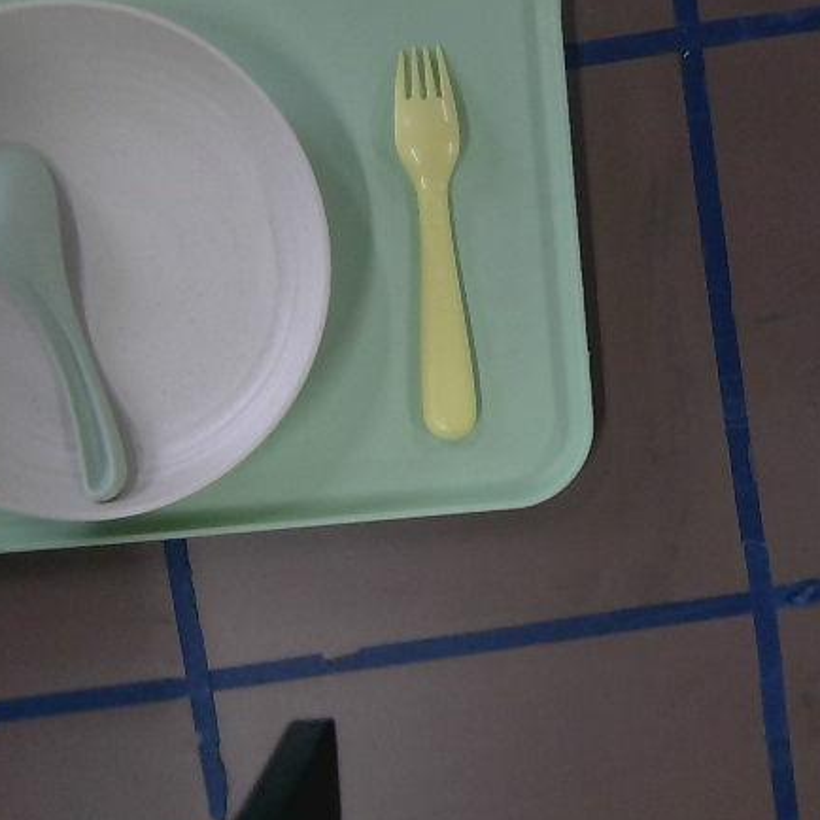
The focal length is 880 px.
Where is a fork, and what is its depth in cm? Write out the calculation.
Position in the image: (424, 101)
Opposite edges: (422, 50), (446, 439)
Apparent size = √((446 - 422)² + (439 - 50)²) = 390 px
Physical size ≈ 15.8 cm
Depth = focal length · physical size / apparent size = 880 · 15.8 / 390 = 35.7 cm
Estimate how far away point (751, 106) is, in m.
0.360
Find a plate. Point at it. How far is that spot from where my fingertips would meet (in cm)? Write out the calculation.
Where the fingertips would meet: at (592, 736), depth ≈ 16.0 cm
Plate: at (197, 242), depth ≈ 35.8 cm
Forward = object depth - fingertip depth = 35.8 - 16.0 = 19.8 cm
Right of the fingertips ≈ -14.7 cm
Down from the fingertips ≈ -13.1 cm
Distance = √(forward² + right² + down²) = √(19.8² + (-14.7)² + (-13.1)²) = 27.9 cm
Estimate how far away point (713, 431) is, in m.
0.373
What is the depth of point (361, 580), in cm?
37.6
